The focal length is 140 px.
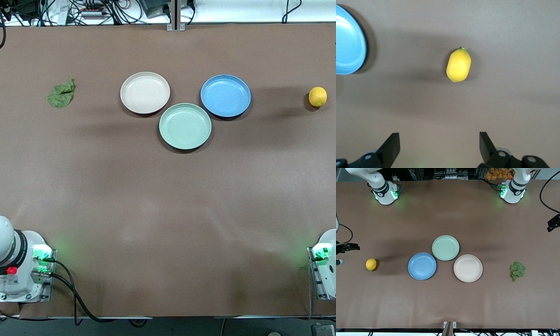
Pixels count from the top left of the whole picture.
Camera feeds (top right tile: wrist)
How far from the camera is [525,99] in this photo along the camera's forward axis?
399 millimetres

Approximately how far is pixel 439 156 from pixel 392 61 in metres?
0.40

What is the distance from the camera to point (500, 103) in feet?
1.35

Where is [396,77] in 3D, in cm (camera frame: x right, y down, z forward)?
(-16.5, -2.2, 42.5)

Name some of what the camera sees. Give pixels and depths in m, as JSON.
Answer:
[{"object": "lemon", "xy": [459, 65], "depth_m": 0.329}, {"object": "empty blue plate", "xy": [348, 45], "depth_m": 0.398}]

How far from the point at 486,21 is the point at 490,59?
0.319 feet

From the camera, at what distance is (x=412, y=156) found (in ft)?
1.80

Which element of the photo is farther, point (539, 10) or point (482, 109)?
point (482, 109)

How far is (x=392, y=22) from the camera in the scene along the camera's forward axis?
365mm

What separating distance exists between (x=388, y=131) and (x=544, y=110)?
53.6 cm

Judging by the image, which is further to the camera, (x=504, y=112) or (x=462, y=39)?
(x=504, y=112)

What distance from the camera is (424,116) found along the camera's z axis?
467mm

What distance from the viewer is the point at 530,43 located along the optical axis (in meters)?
0.34

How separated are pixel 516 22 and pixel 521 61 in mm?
101

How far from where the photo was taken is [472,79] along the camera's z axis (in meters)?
0.40

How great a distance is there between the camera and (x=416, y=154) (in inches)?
21.33

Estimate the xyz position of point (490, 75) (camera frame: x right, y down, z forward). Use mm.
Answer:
(118, -25, 385)
